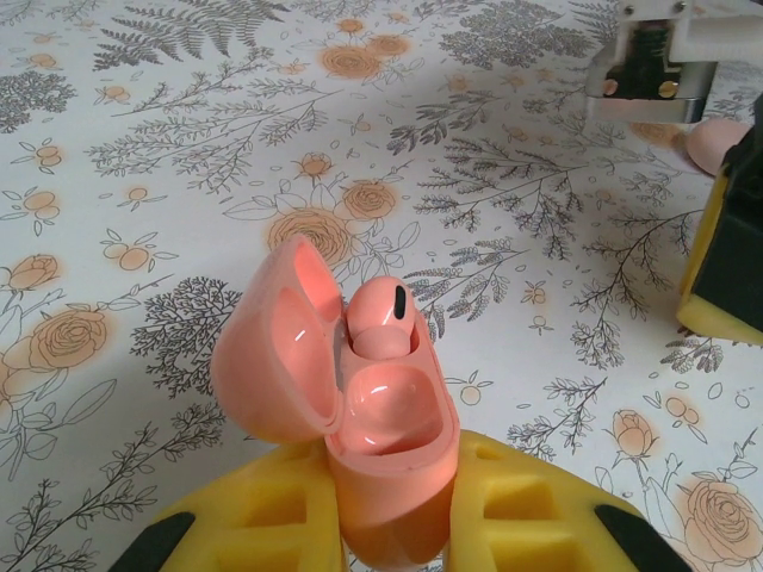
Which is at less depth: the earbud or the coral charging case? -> the coral charging case
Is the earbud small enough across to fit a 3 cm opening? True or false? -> true
